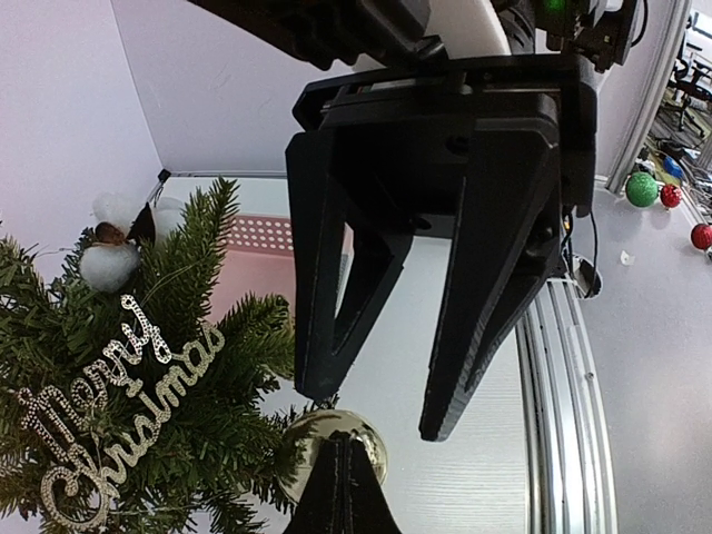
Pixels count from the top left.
(1) From this vantage point, how far off is pixel (208, 282)? Use a full sentence.
Solution: Pixel (208, 282) is at a depth of 0.158m.
(2) is pixel (158, 19) nearer to camera compared to pixel (557, 488)
(Y/N)
Solution: N
(3) Could you estimate how far pixel (574, 306) is from the camera? Use a full sentence.
Solution: Pixel (574, 306) sits 0.514m from the camera.
(4) Which one is closer up, pixel (266, 116) or pixel (213, 428)? Use a full sentence.
Solution: The nearer to the camera, of pixel (266, 116) and pixel (213, 428), is pixel (213, 428).
